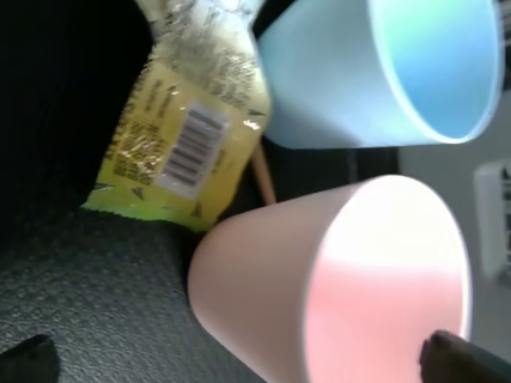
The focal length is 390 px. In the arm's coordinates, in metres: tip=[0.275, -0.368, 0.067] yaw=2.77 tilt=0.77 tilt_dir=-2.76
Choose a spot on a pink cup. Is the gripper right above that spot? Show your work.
Pink cup: pixel (279, 287)
Spot straight below the gripper: (134, 306)
Error right in the picture ≈ 0.011 m
Error up in the picture ≈ 0.016 m
Picture right, in the arm's axes = (cos(yaw), sin(yaw)) = (cos(2.77), sin(2.77)) = (-0.932, 0.363)
Picture up, in the arm's axes = (-sin(yaw), cos(yaw)) = (-0.363, -0.932)
Move = error right · picture right + error up · picture up = 0.011 · (-0.932, 0.363) + 0.016 · (-0.363, -0.932) = (-0.016, -0.011) m
Goal = tip + move = (0.275, -0.368) + (-0.016, -0.011) = (0.259, -0.379) m
Length of the move = √((-0.016)² + (-0.011)²) = 0.019 m
Lined up (within 0.02 m)? 0.019 < 0.02, so yes
